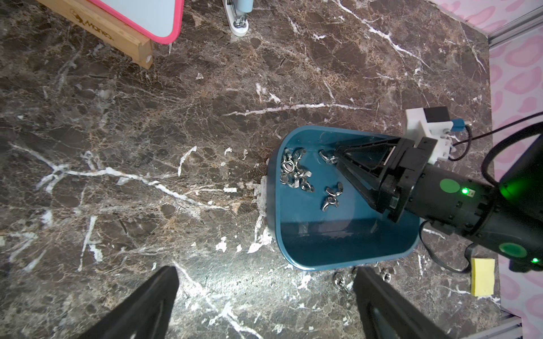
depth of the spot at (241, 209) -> That's 10.4 inches.
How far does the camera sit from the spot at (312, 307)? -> I'd say 11.5 inches.
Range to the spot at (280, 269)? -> It's about 10.9 inches away.
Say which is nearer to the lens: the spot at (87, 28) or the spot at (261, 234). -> The spot at (87, 28).
